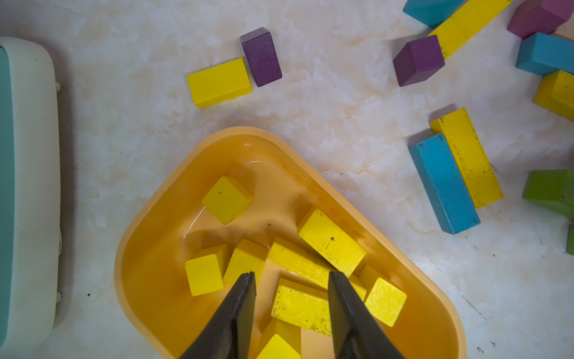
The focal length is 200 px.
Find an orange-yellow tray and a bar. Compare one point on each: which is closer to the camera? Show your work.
Orange-yellow tray: at (146, 242), depth ≈ 16.3 cm
Bar: at (468, 156), depth ≈ 19.7 cm
Comparison: 16.3 < 19.7
Closer to the camera: orange-yellow tray
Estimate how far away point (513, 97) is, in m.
0.213
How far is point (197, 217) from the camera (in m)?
0.205
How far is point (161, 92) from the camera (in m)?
0.218
